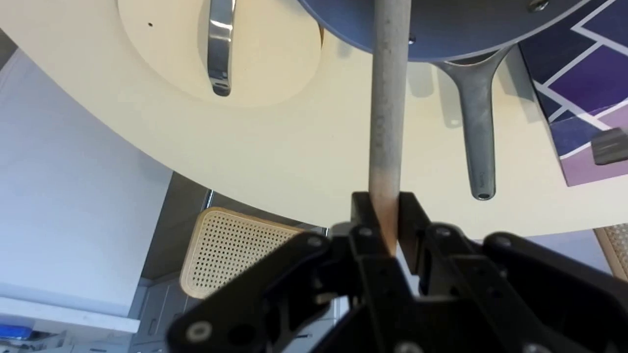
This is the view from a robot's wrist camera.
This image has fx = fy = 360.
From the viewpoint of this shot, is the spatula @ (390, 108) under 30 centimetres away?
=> yes
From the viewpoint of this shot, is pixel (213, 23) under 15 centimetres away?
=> no
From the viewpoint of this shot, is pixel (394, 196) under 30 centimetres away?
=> yes
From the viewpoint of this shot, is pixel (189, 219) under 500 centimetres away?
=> yes
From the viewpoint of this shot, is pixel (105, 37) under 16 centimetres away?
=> no
